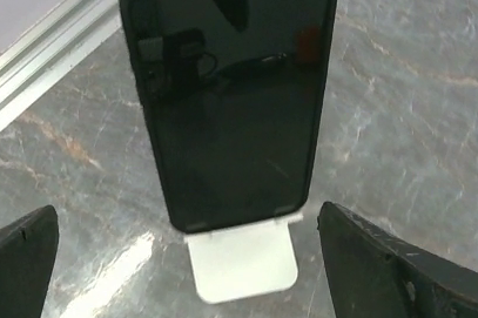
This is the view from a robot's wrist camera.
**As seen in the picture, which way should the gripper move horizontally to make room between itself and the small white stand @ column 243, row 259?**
left

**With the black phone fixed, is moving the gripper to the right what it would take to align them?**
yes

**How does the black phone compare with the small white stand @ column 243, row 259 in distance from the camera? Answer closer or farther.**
closer

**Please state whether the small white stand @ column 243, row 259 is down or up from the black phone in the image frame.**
down

